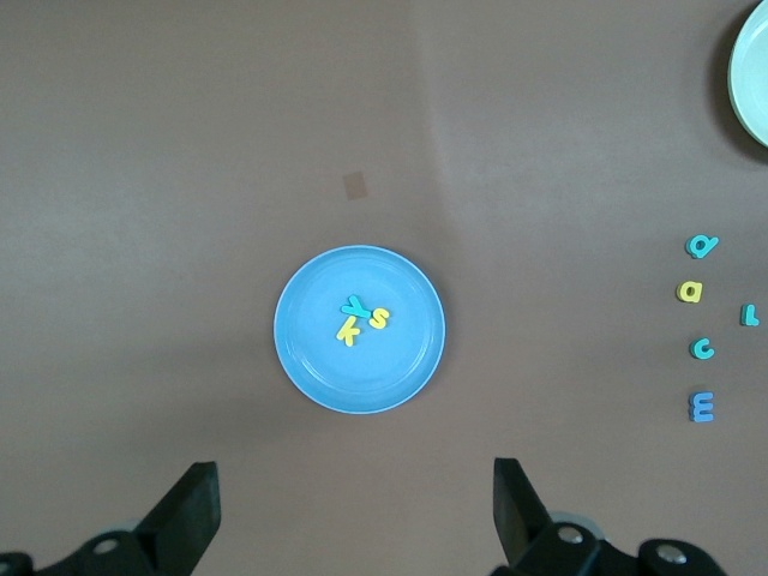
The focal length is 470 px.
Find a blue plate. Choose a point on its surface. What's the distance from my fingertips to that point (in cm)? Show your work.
Where the fingertips would meet: at (358, 468), depth ≈ 16.4 cm
Blue plate: at (366, 372), depth ≈ 56.0 cm
Ahead = object depth − fingertip depth = 56.0 − 16.4 = 39.6 cm
Right of the fingertips ≈ -1.5 cm
Down from the fingertips ≈ 3.3 cm
Straight-line distance = √(ahead² + right² + down²) = √(39.6² + (-1.5)² + 3.3²) = 39.8 cm
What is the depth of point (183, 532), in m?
0.12
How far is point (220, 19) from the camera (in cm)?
52.9
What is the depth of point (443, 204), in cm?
54.7
